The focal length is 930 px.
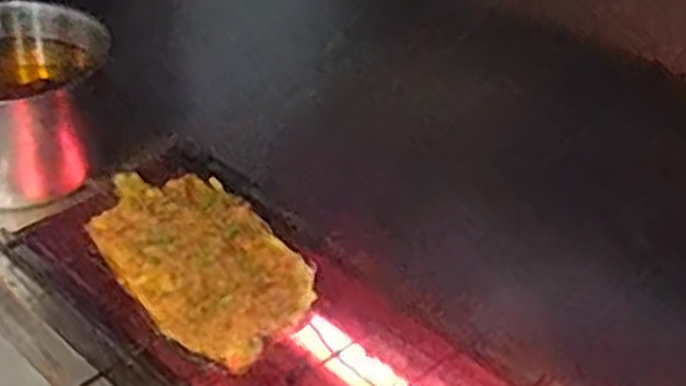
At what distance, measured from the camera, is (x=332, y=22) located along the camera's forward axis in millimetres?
1285

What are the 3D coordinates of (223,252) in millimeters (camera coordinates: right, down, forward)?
(-97, 48, 751)

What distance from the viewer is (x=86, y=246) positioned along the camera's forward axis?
764 millimetres

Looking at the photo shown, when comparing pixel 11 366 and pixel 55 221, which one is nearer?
pixel 55 221

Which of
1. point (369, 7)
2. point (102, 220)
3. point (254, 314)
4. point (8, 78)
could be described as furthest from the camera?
point (369, 7)

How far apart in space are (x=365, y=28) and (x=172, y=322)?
68.9 cm

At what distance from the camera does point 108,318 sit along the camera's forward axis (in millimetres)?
717

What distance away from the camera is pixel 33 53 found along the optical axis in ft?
2.92

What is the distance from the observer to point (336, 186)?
140.2 cm

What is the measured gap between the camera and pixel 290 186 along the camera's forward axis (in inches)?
54.74

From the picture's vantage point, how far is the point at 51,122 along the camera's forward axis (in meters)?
0.83

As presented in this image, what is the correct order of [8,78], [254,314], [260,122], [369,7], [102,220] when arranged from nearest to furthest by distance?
[254,314] → [102,220] → [8,78] → [369,7] → [260,122]

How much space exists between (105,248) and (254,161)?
61.6 centimetres

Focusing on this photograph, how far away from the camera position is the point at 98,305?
0.73 meters

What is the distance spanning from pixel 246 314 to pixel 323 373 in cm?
7.5

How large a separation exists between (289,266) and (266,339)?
72 mm

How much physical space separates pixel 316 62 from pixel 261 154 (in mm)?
162

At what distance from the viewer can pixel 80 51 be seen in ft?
2.94

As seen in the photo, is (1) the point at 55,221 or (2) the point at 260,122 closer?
(1) the point at 55,221

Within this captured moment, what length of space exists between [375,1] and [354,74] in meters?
0.12

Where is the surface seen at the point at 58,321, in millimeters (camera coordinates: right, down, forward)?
(-224, 102, 723)

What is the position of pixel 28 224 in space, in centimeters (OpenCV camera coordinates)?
(-28.0, 2.8, 81.4)

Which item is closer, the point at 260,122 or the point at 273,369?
the point at 273,369
